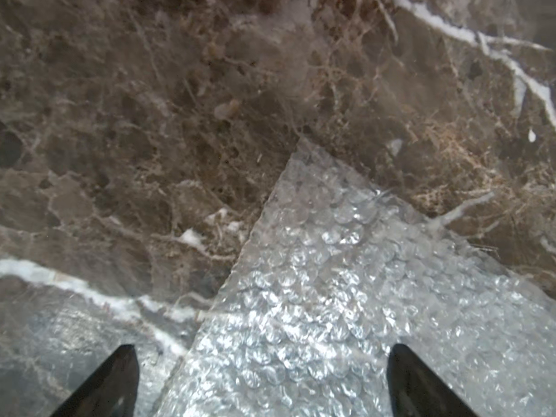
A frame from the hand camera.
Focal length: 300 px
how much further does the gripper need to advance to be level with the bubble wrap at <345, 281>
Roughly is fine. 54 mm
what's the side-to-side gap from the fingers to the bubble wrap at <345, 281>
Roughly is fine. 42 mm to the right
